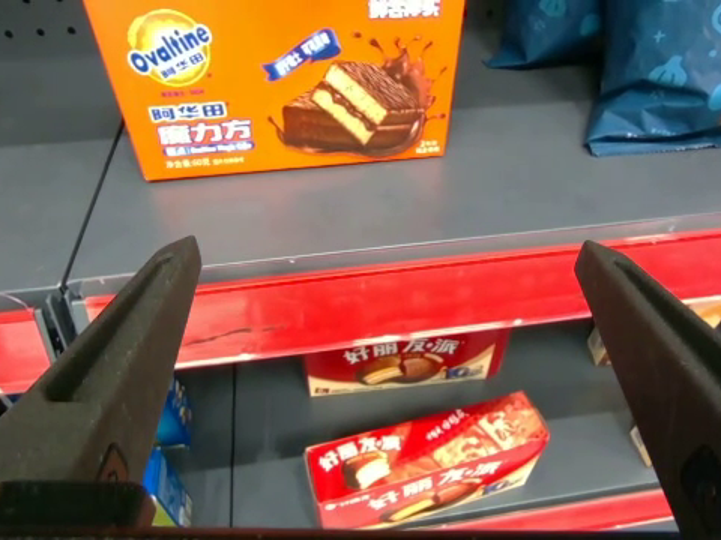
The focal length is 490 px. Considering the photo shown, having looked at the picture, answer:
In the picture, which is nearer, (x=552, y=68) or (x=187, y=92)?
(x=187, y=92)

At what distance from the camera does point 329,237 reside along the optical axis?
25.0 centimetres

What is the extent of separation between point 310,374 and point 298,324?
15.91 inches

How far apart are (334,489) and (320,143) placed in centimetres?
33.2

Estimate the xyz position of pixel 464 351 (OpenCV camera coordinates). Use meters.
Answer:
(0.134, 0.105, 0.631)

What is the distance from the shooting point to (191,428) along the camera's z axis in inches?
24.61

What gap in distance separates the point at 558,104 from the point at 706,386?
0.326 meters

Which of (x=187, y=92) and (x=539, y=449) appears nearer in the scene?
(x=187, y=92)

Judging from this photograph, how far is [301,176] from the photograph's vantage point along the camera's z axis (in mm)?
294

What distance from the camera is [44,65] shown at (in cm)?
40.8

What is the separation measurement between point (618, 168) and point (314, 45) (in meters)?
0.192

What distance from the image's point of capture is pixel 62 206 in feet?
0.886

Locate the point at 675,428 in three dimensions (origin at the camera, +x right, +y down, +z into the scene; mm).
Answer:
(56, 28, 87)

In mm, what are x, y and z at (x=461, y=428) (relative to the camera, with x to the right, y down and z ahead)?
(105, 164, 507)

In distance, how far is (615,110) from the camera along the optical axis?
1.008 ft

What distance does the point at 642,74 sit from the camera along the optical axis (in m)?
0.294

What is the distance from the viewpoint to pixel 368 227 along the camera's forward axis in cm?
25.8

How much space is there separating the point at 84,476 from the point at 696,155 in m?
0.358

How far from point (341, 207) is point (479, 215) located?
2.94 inches

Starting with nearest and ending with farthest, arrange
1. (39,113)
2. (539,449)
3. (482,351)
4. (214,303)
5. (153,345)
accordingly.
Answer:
1. (153,345)
2. (214,303)
3. (39,113)
4. (539,449)
5. (482,351)

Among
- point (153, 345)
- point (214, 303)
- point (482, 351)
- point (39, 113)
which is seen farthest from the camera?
point (482, 351)

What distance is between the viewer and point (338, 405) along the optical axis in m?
0.645

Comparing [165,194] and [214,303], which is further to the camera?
[165,194]
